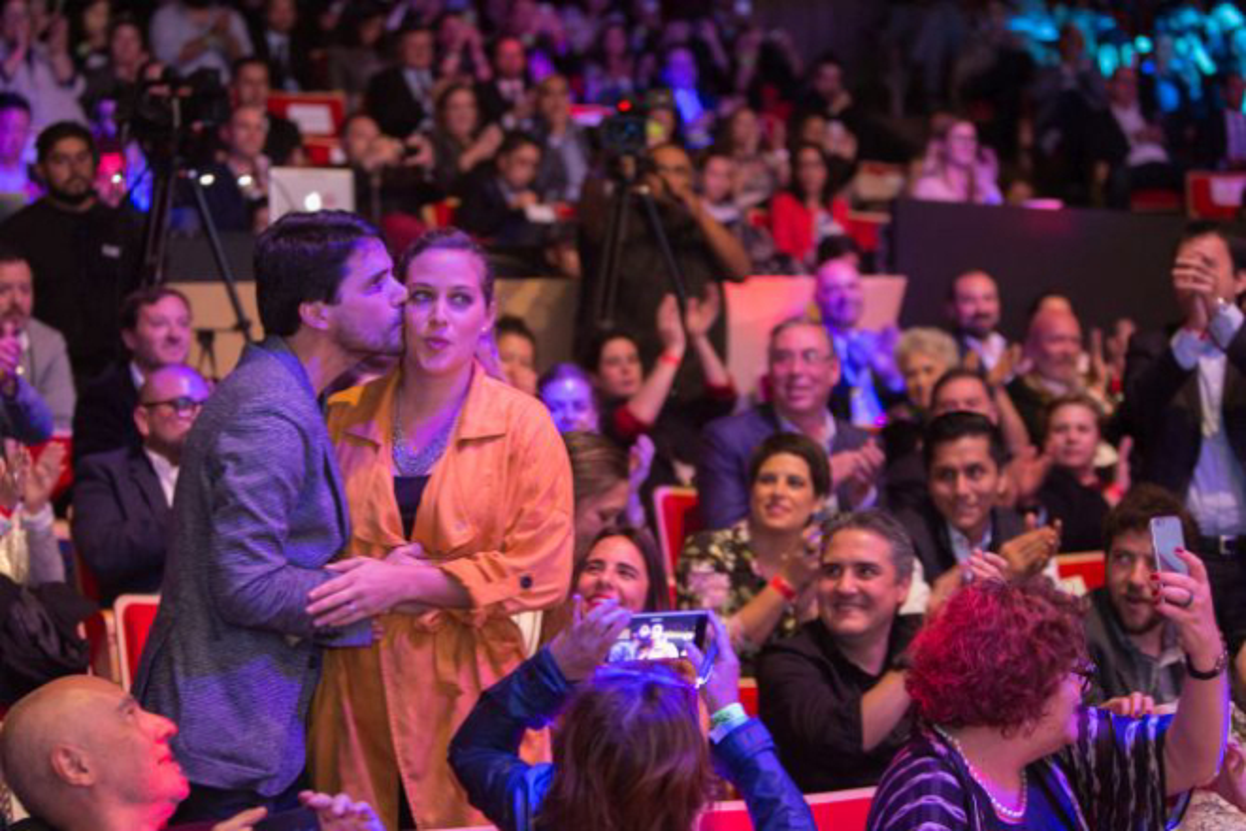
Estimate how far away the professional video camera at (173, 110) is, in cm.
523.8
